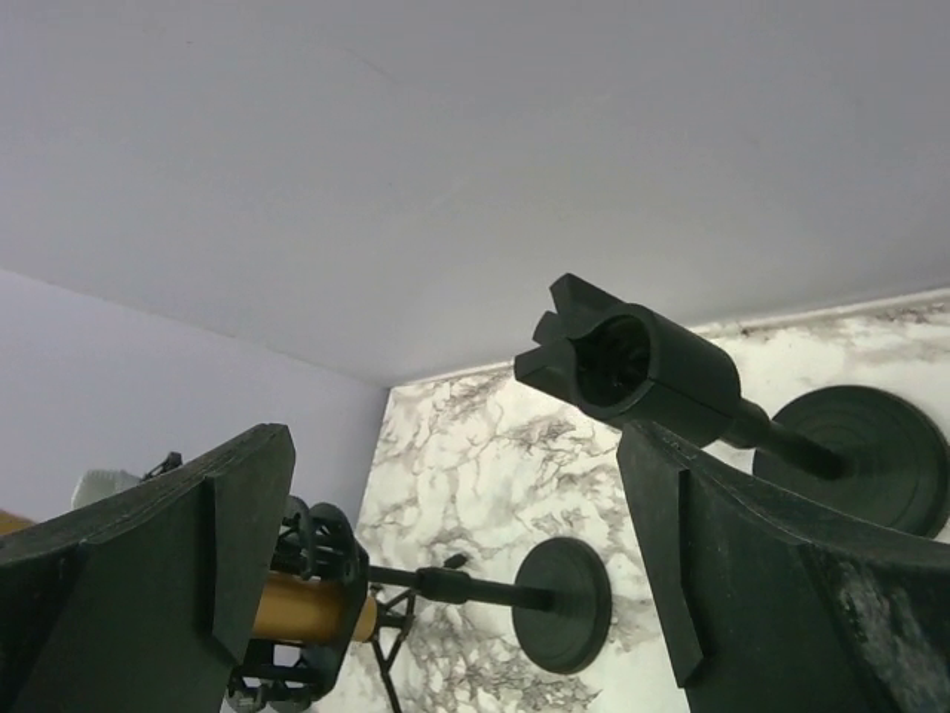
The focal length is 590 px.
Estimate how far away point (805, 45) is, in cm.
22.6
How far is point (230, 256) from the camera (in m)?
0.566
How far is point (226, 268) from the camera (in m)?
0.594
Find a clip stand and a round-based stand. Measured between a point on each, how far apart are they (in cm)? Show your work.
Clip stand: pixel (852, 449), depth ~ 33.8 cm
Round-based stand: pixel (561, 637), depth ~ 47.2 cm
Gap across the image ~ 23.1 cm
Depth gap = 47.2 - 33.8 = 13.4 cm
Straight-line distance = sqrt(gap across the image**2 + depth gap**2) = sqrt(23.1**2 + 13.4**2) = 26.7 cm
